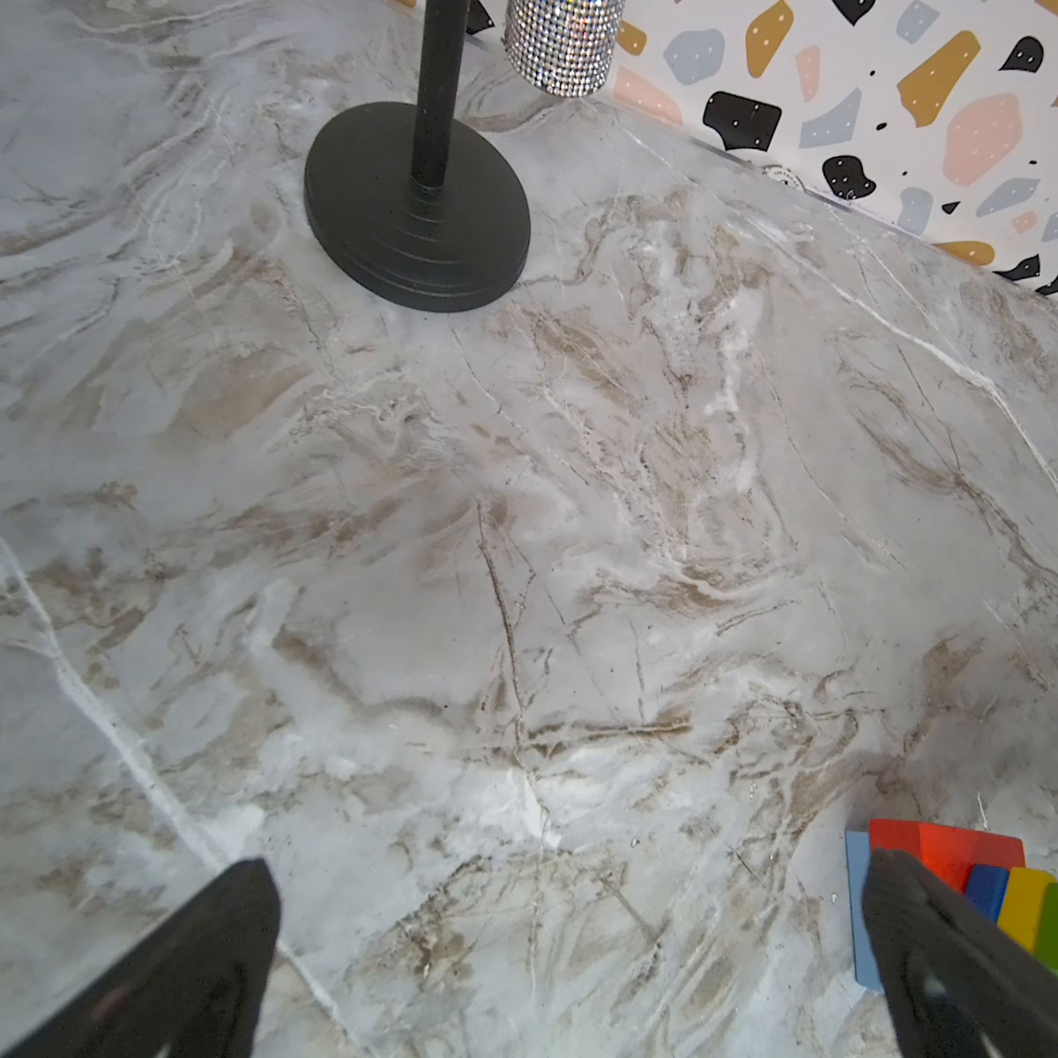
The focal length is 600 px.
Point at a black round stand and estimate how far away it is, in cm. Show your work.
Pixel: (416, 205)
Edges: (304, 201), (489, 142)
Span in pixels = sqrt((489 - 304)^2 + (201 - 142)^2) = 194 px
Physical span: about 10.5 cm
Distance from the camera = focal length * physical span / span in pixels = 600 * 10.5 / 194 = 32.5 cm
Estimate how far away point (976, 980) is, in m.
0.068
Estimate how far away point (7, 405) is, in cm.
22.7
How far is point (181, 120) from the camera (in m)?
0.288
